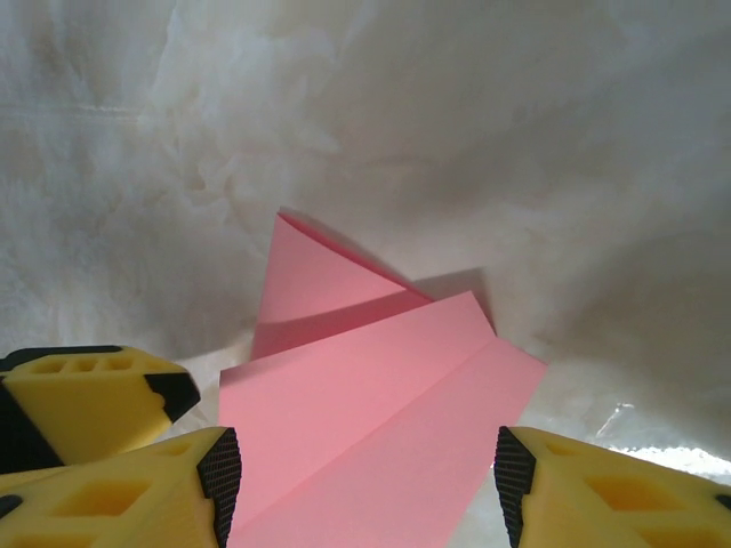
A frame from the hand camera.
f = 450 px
**what sideways move puts the gripper in line with the paper at column 377, row 393? Use millimeters.**
3 mm to the right

**From this vantage point, how far off is the paper at column 377, row 393? Use millimeters.**
~148 mm

